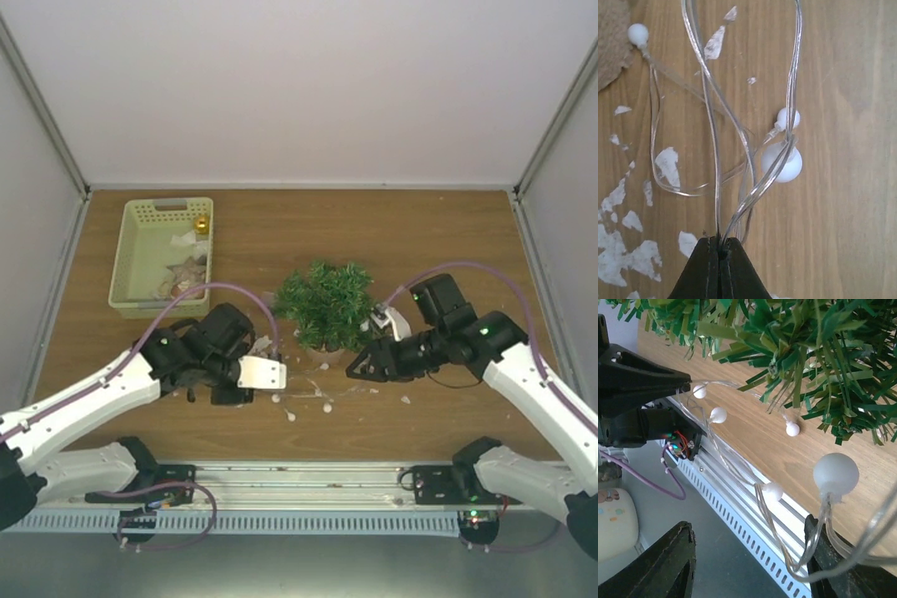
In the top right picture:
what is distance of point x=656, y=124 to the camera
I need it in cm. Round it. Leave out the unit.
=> 22
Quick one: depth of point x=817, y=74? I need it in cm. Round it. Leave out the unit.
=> 21
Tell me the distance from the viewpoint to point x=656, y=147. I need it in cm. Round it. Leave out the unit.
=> 22
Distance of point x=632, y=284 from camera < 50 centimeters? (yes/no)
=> Yes.
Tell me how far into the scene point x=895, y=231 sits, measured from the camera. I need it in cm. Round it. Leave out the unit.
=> 20
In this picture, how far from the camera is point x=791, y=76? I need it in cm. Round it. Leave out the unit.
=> 21
